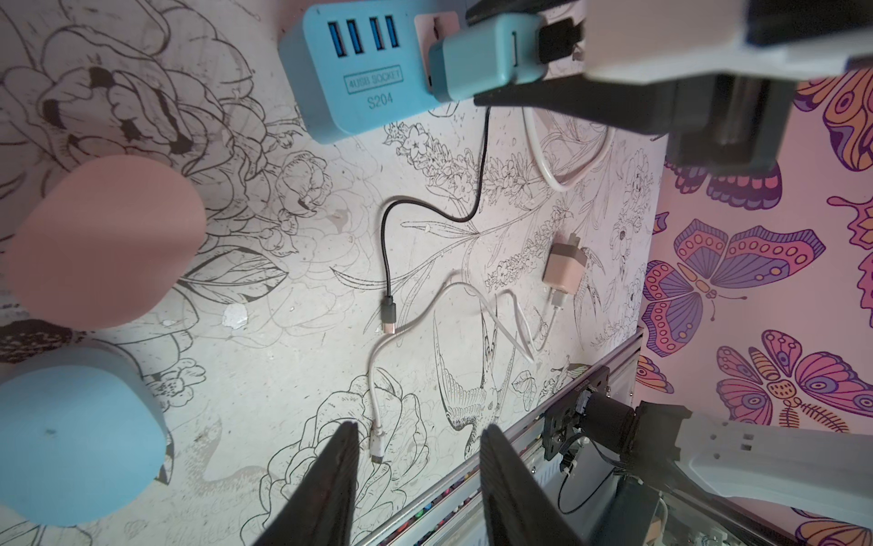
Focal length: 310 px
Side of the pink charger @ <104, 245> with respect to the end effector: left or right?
Left, judging by the image.
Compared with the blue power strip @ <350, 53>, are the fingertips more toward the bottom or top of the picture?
The fingertips are nearer the bottom of the picture than the blue power strip @ <350, 53>.
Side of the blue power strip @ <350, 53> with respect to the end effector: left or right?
Left, judging by the image.
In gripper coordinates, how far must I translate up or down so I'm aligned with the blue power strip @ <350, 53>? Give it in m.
The gripper should go 0.106 m up.
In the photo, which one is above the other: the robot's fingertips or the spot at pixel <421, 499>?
The robot's fingertips appear above the spot at pixel <421, 499> in the photo.
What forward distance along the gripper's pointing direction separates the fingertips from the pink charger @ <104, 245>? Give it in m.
Still 0.033 m.
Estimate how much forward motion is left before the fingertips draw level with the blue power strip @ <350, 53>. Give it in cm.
That'd be 10.0 cm.
